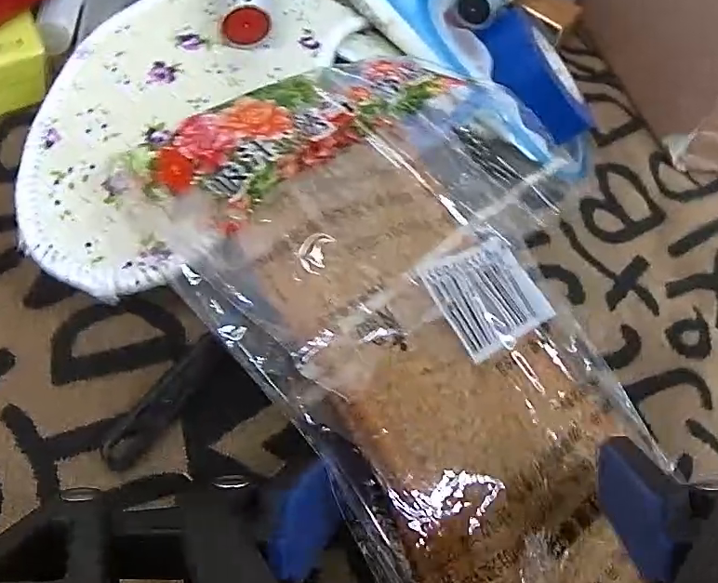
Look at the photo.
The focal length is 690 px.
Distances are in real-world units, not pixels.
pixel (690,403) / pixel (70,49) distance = 24.2 cm
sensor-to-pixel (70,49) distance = 21.9 cm
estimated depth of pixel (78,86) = 17.3 cm
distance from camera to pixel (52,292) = 17.3 cm
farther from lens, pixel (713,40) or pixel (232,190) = Pixel (713,40)
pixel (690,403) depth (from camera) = 20.6 cm
